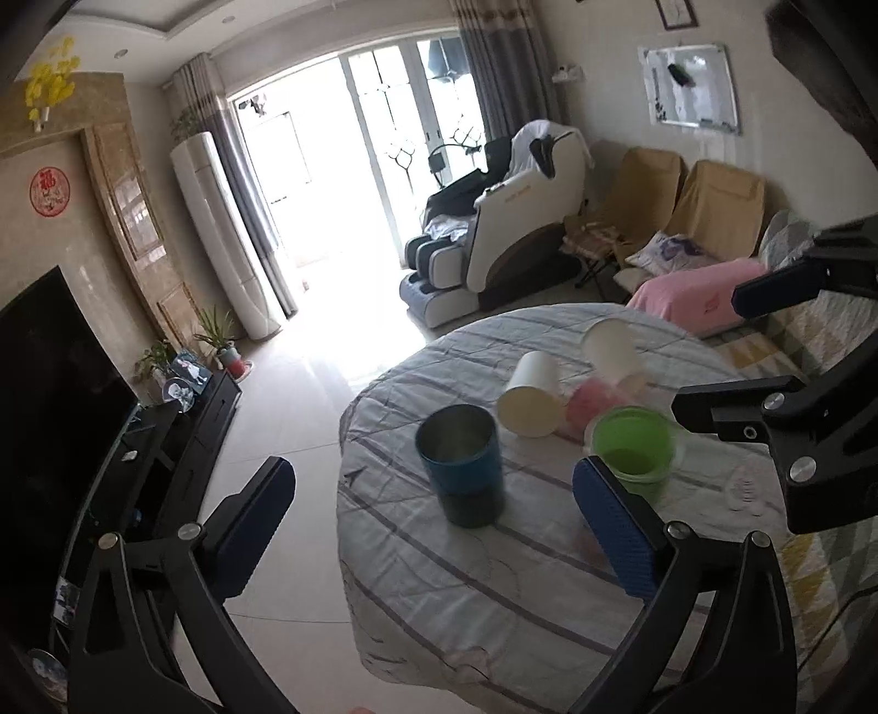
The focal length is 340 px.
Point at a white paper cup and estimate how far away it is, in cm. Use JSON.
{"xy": [528, 407], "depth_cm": 34.1}
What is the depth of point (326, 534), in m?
1.039
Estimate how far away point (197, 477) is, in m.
1.238
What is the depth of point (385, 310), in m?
2.281
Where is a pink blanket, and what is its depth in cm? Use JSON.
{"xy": [693, 301], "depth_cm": 74.9}
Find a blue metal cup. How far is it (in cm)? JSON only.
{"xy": [459, 445], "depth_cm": 29.0}
